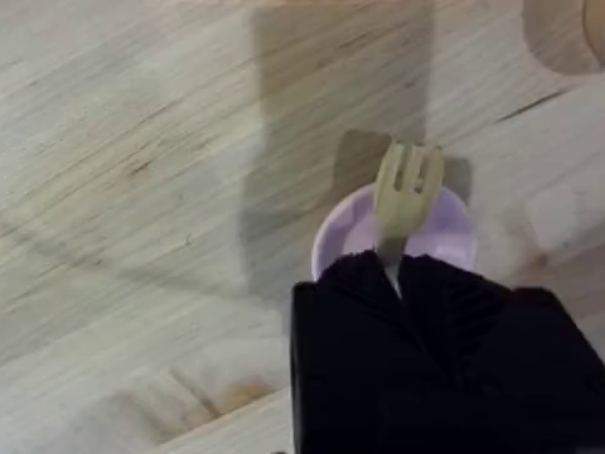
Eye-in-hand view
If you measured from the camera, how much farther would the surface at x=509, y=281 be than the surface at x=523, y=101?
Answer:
4.1 cm.
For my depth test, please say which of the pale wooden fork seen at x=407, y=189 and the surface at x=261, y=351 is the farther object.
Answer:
The surface at x=261, y=351.
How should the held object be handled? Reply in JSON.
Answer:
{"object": "fork", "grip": "by the handle", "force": "gentle but firm", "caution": "keep the tines from catching on things"}
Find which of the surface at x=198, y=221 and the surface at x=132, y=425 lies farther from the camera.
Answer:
The surface at x=132, y=425.
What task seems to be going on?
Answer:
The gripper seems to be placing a fork on a small pink dish or picking it up.
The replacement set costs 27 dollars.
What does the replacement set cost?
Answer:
27 dollars
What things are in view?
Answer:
Fork, small pinkish round dish, black gripper, wooden surface, part of a tan object
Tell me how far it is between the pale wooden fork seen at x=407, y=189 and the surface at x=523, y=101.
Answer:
6.6 cm.
